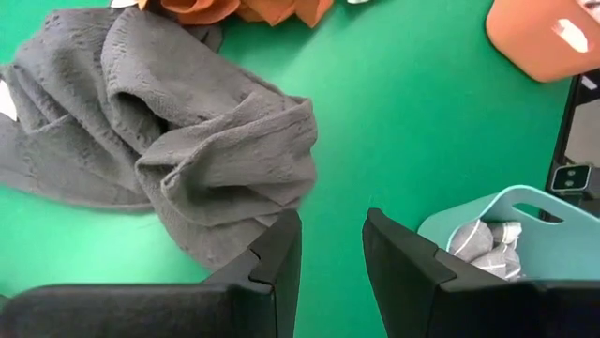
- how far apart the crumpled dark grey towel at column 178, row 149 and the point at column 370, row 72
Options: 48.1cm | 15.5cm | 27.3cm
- 27.3cm
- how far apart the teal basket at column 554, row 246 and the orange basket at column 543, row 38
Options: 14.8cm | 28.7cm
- 28.7cm
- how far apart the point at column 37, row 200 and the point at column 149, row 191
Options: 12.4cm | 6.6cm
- 12.4cm
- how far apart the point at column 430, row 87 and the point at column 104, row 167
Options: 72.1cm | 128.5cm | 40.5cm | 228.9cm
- 40.5cm
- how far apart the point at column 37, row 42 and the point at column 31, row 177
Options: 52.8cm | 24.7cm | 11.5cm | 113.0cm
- 11.5cm
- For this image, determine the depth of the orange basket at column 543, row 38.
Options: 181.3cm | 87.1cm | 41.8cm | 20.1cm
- 41.8cm
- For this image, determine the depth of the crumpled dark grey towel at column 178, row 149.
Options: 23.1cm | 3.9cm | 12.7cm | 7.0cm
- 23.1cm
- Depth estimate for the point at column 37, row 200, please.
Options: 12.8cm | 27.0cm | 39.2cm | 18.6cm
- 27.0cm
